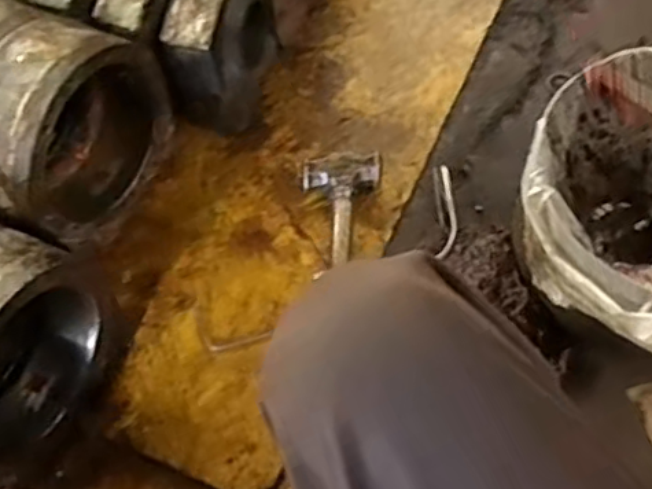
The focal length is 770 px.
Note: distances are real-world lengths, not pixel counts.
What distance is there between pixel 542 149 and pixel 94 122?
20.29 inches

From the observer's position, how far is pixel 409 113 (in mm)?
986

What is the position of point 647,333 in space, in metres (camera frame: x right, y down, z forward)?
(0.281, 0.077, 0.667)

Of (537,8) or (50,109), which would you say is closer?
(50,109)

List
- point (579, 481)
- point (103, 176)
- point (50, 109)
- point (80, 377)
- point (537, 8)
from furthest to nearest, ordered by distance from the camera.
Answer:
1. point (537, 8)
2. point (103, 176)
3. point (80, 377)
4. point (50, 109)
5. point (579, 481)

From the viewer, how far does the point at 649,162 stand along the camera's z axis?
33.90 inches

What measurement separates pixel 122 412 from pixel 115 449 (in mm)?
39

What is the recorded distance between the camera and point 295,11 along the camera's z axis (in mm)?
1016

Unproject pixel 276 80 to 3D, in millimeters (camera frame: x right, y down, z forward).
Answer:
(-65, -216, 1029)

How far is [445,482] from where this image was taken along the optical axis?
0.334 metres

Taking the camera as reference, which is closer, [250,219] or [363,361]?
[363,361]

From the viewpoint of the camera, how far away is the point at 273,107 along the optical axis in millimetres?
1004

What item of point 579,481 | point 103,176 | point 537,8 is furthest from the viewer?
point 537,8

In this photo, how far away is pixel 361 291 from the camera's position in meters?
0.364

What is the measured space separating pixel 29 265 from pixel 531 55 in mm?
681

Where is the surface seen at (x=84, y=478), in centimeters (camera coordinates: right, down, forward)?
(-25.0, 24.2, 80.9)

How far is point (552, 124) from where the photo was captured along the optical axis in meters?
0.768

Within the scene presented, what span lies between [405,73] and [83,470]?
61.7cm

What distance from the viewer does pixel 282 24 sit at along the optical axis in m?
1.014

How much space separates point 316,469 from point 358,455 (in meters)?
0.029

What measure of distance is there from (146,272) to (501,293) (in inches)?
16.00

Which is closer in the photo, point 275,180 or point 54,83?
point 54,83

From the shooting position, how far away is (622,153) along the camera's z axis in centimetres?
85.3
